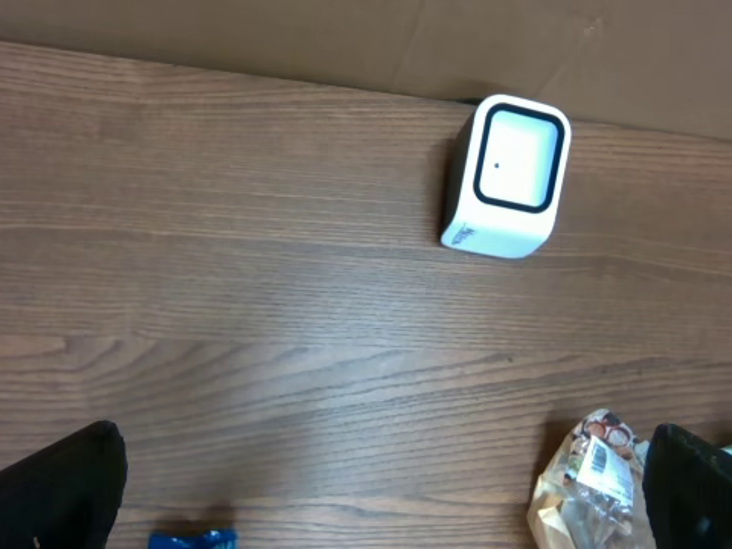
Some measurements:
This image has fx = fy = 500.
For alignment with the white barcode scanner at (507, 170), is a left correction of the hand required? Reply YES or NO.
NO.
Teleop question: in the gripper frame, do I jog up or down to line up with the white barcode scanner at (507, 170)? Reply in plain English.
It's down in the gripper's frame.
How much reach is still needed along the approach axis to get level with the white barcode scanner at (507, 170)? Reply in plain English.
It's 343 millimetres.
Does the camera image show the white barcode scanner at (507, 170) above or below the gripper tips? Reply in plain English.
In the camera image, the white barcode scanner at (507, 170) is above the gripper tips.
